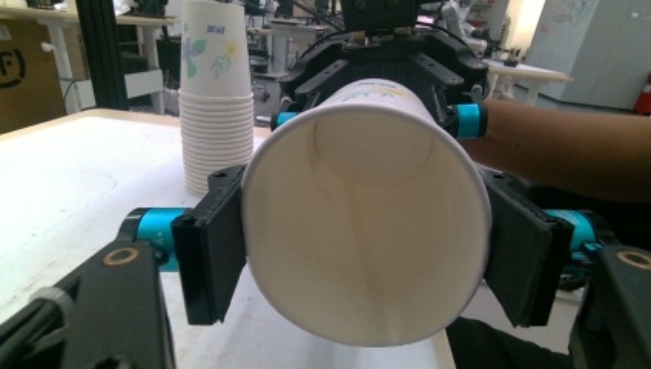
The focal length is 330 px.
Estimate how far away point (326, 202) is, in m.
0.13
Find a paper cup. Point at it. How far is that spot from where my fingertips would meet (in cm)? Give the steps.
Where the fingertips would meet: at (353, 206), depth ≈ 11.4 cm
Paper cup: at (367, 206), depth ≈ 13.7 cm
Ahead = object depth - fingertip depth = 13.7 - 11.4 = 2.3 cm
Right of the fingertips ≈ 0.8 cm
Down from the fingertips ≈ 0.2 cm
Distance = √(ahead² + right² + down²) = √(2.3² + 0.8² + 0.2²) = 2.4 cm
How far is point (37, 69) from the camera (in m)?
1.99
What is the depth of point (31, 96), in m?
1.99
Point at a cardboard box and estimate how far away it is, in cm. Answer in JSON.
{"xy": [29, 89], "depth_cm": 197.3}
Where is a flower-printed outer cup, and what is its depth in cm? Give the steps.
Location: (215, 74)
Edges: (181, 48), (246, 48)
Span in pixels = 246 - 181 = 65 px
True span ≈ 5.6 cm
Distance = focal length · true span / span in pixels = 330 · 5.6 / 65 = 28.4 cm
